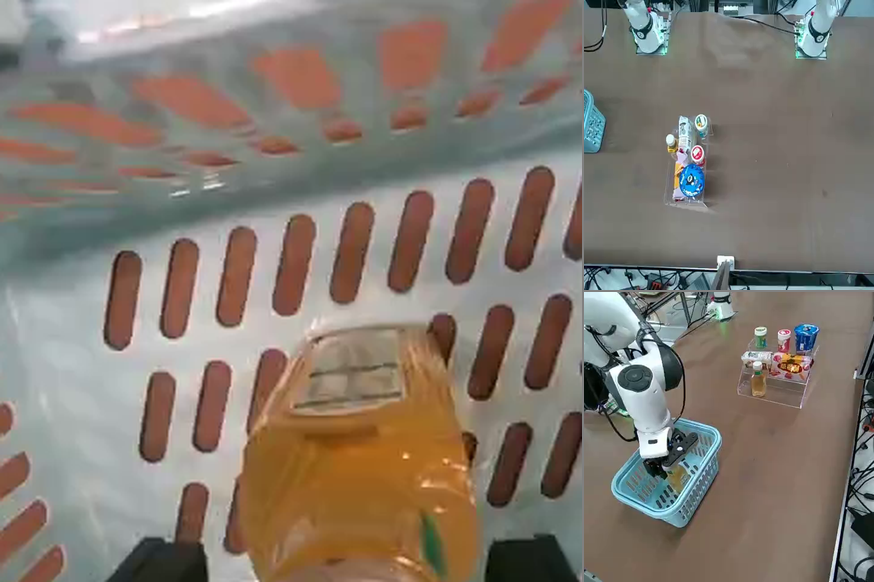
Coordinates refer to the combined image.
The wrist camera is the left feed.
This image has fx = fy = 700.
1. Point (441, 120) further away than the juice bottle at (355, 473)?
Yes
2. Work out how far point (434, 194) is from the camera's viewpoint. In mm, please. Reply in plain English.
Point (434, 194) appears at a camera distance of 246 mm.
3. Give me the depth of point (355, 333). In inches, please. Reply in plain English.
Relative to the camera, point (355, 333) sits at a depth of 10.0 in.
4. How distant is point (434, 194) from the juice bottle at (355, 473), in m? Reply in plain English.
The juice bottle at (355, 473) and point (434, 194) sit about 0.123 m from each other.
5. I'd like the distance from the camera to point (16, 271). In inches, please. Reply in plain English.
Point (16, 271) appears at a camera distance of 10.5 in.
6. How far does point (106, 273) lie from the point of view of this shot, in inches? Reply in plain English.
Along the camera's viewing axis, point (106, 273) is 10.6 in out.
